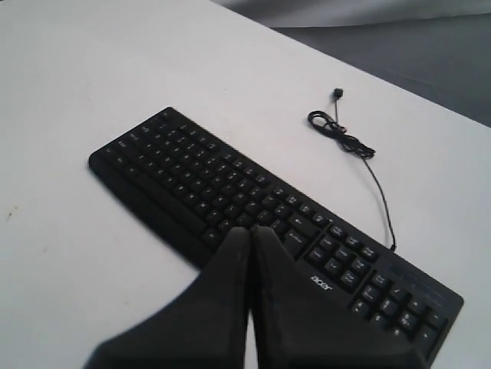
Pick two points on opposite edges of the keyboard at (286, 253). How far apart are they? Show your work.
Real span ≈ 43.2 cm
Opposite edges: (113, 140), (437, 352)
Span in pixels = √((437 - 113)² + (352 - 140)²) = 387 px
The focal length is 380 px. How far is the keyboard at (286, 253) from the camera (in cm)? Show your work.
Distance from the camera = focal length · real span / span in pixels = 380 · 43.2 / 387 = 42.4 cm
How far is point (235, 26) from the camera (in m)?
0.771
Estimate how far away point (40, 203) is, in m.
0.457
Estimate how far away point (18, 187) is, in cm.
47.2
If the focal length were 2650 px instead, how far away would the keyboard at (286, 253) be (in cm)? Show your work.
Distance from the camera = focal length · real span / span in pixels = 2650 · 43.2 / 387 = 295.8 cm
